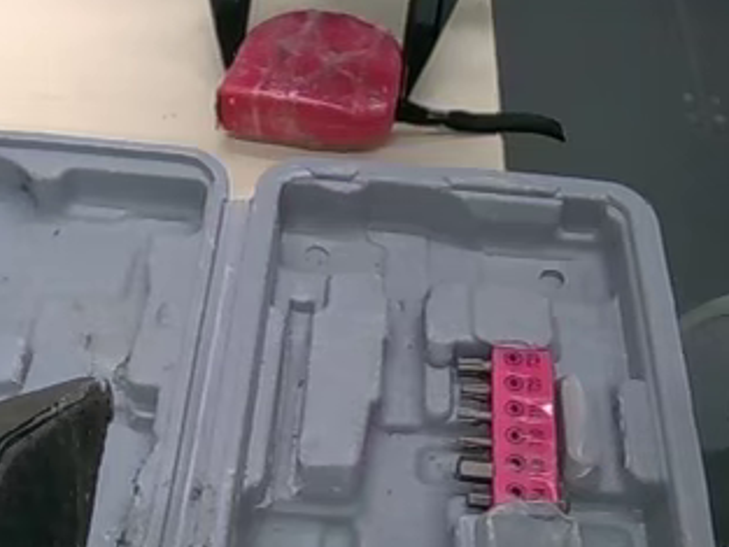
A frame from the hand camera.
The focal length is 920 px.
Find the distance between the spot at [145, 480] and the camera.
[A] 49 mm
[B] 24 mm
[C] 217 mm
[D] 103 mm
[C]
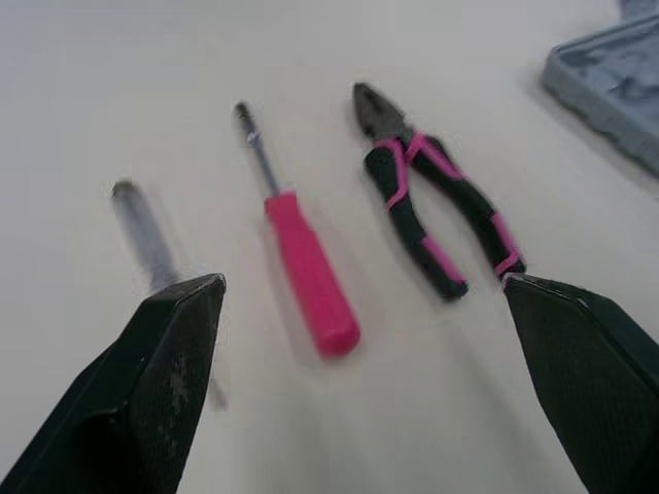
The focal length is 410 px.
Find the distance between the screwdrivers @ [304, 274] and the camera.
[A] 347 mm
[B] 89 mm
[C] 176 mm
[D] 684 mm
[C]
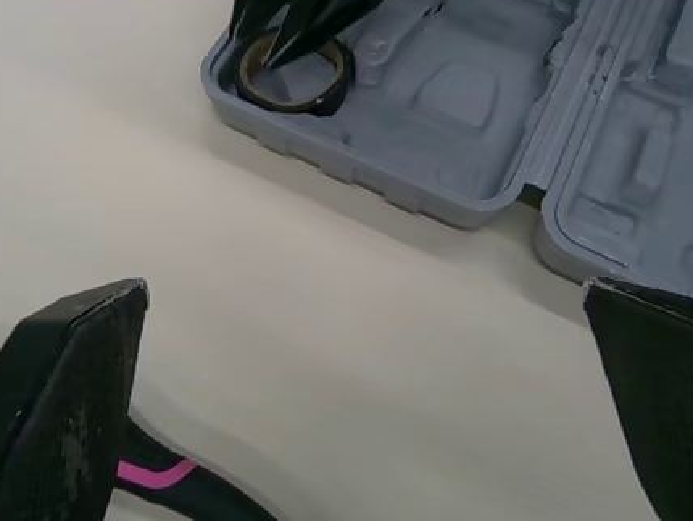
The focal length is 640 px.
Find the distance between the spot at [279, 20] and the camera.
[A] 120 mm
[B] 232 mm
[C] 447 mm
[B]
